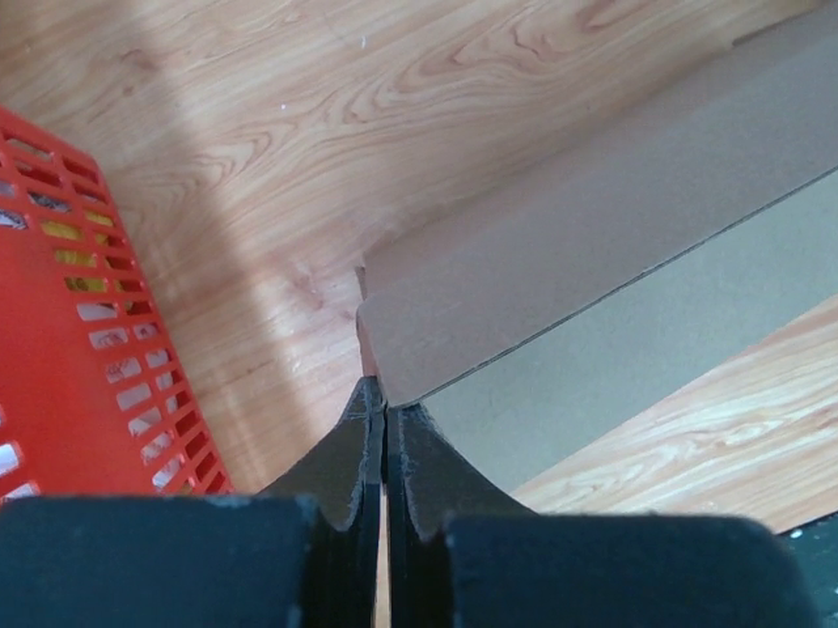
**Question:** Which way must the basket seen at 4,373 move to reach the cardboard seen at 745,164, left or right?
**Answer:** Right

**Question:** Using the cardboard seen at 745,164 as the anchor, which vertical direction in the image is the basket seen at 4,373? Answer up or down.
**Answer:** Down

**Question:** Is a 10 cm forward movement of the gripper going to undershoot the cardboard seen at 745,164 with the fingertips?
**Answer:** No

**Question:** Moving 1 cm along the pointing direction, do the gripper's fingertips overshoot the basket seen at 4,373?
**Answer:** No

